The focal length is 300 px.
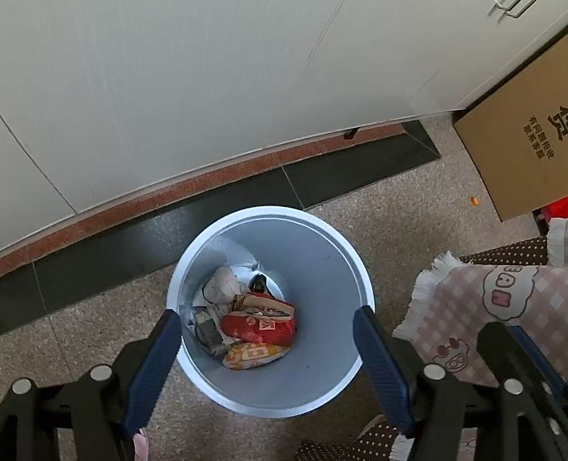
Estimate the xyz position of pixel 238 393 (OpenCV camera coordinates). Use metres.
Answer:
(-0.053, 0.195, 0.314)

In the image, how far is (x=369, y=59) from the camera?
41.0 centimetres

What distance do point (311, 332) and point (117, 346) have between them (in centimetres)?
35.6

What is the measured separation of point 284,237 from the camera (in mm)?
406

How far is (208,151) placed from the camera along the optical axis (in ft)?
1.595

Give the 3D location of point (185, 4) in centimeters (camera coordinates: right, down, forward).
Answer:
(-8.2, -19.9, 19.3)

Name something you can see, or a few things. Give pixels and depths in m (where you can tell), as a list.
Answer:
- red wrapper (259, 329): 0.480 m
- cardboard box (553, 122)
- pale blue trash bin (323, 280): 0.433 m
- yellow wrapper (254, 356): 0.467 m

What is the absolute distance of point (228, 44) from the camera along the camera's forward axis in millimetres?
270

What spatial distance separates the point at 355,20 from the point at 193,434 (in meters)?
0.728

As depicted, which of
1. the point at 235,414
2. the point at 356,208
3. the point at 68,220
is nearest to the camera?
the point at 68,220

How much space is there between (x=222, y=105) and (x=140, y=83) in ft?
0.449

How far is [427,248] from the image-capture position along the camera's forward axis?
76.1 centimetres

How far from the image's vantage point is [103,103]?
254 mm

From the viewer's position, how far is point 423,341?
35.8 centimetres

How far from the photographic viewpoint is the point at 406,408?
64 millimetres

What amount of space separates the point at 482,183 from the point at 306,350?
98.7 centimetres

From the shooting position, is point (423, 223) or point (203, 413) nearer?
point (203, 413)

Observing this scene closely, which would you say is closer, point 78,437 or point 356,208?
point 78,437
